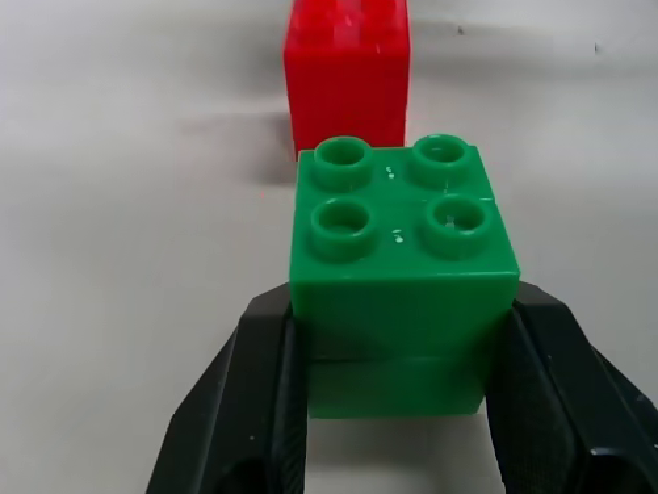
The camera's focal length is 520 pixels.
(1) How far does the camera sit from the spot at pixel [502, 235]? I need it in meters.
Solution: Looks like 0.078 meters.
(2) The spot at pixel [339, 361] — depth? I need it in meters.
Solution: About 0.086 meters.
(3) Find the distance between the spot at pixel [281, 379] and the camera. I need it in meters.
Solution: It's roughly 0.068 meters from the lens.
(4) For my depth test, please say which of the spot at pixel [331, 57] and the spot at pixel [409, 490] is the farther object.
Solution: The spot at pixel [331, 57], by depth.
